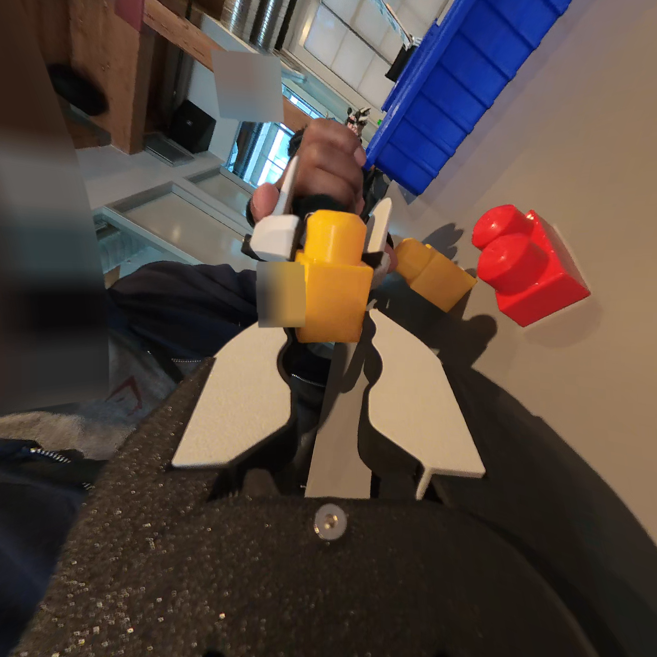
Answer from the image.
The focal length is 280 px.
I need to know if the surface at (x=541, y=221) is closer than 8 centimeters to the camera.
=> no
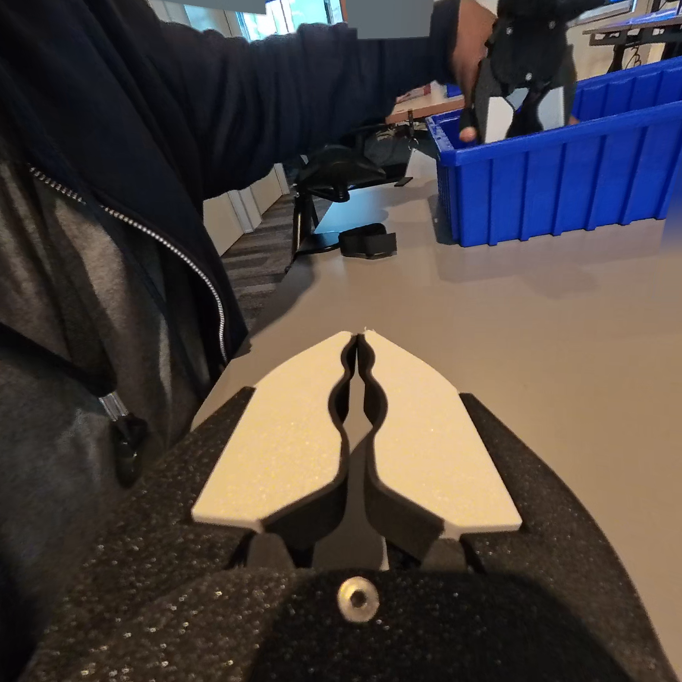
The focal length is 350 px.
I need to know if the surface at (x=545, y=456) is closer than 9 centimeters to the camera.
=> no
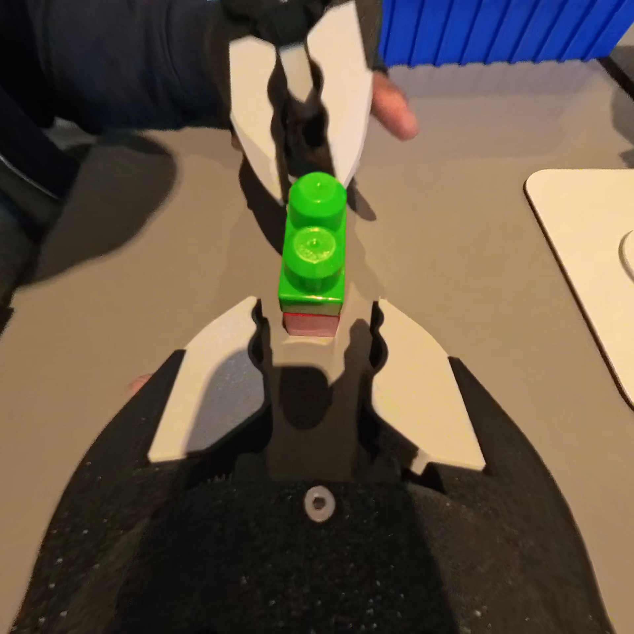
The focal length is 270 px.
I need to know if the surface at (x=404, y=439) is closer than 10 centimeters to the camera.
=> yes
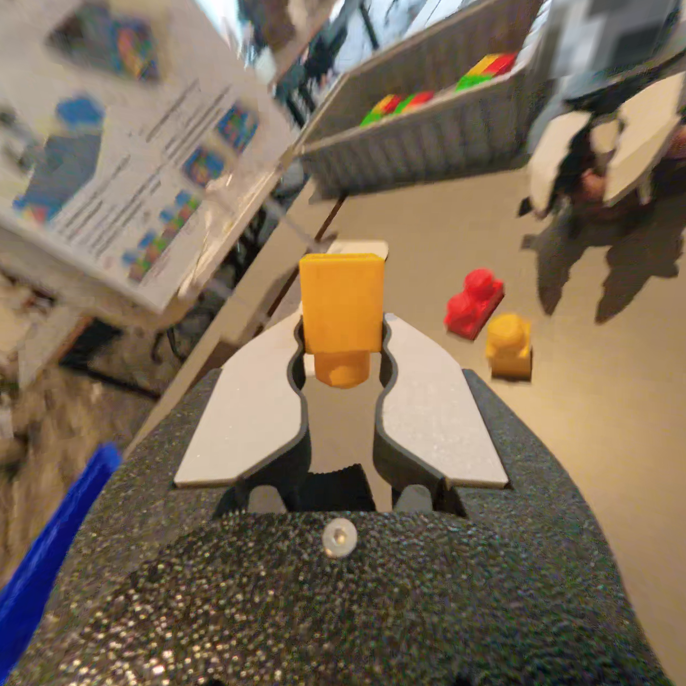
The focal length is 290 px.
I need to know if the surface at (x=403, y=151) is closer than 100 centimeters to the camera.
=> yes
